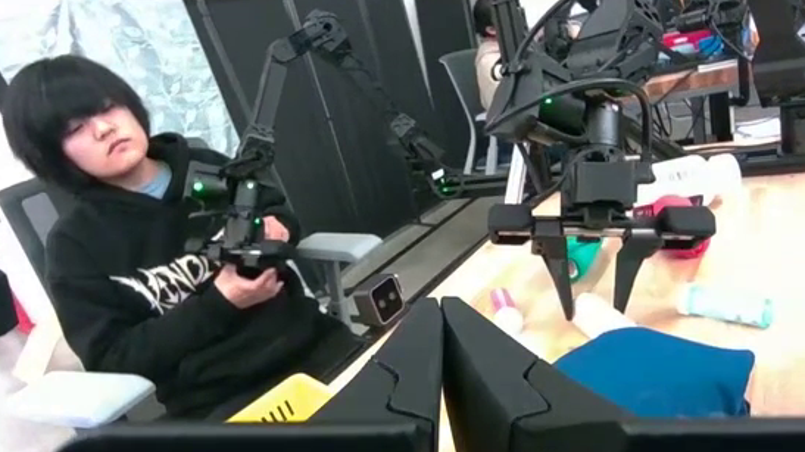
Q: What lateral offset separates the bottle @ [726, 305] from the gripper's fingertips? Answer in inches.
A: right by 10.5 in
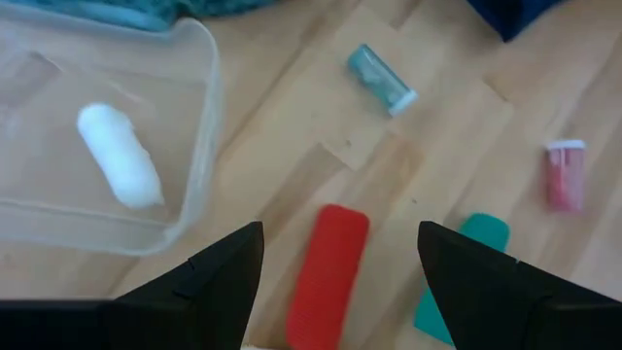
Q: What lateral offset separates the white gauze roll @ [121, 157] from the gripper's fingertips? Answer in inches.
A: left by 5.7 in
